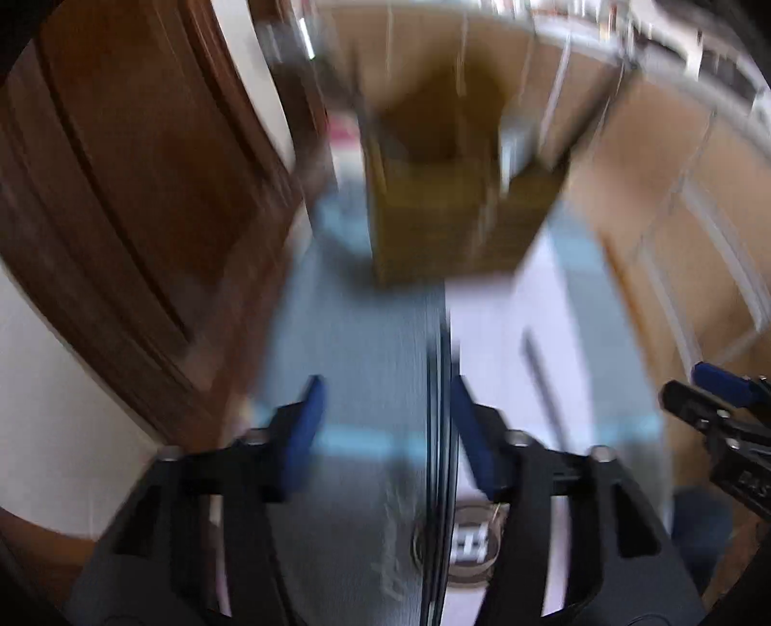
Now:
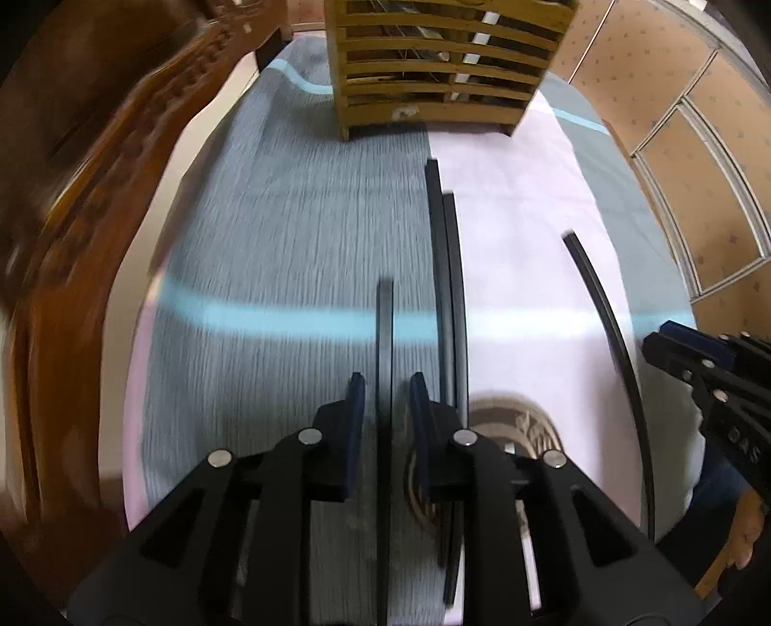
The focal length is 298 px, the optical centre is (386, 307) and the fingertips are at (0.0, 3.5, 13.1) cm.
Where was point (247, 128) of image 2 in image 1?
[305, 282]
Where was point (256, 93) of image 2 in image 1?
[312, 255]
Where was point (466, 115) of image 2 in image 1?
[476, 266]
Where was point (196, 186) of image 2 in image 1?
[265, 327]
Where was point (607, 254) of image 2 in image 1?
[576, 376]
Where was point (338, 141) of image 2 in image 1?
[374, 292]
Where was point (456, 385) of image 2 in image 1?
[448, 488]
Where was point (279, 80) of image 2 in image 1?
[330, 244]
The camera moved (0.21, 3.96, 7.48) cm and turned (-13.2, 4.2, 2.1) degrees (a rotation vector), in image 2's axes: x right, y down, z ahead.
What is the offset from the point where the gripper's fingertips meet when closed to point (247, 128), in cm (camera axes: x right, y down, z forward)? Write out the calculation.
Match in image 1: (305, 282)
Lens distortion: too large to triangulate
Estimated depth: about 16.7 cm
Right of the camera: about -9.9 cm
Down from the camera: about -12.8 cm
From the fingertips = (right, down, depth) - fingertips = (-9.9, -12.8, 16.7) - (0.0, 3.5, 13.1) = (-9.9, -16.3, 3.6) cm
Between the fingers? no
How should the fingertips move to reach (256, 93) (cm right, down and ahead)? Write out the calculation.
Match in image 1: (312, 255)
Lens distortion: too large to triangulate
Estimated depth: about 17.3 cm
Right of the camera: about -10.3 cm
Down from the camera: about -17.0 cm
From the fingertips = (right, down, depth) - fingertips = (-10.3, -17.0, 17.3) - (0.0, 3.5, 13.1) = (-10.3, -20.5, 4.2) cm
Between the fingers? no
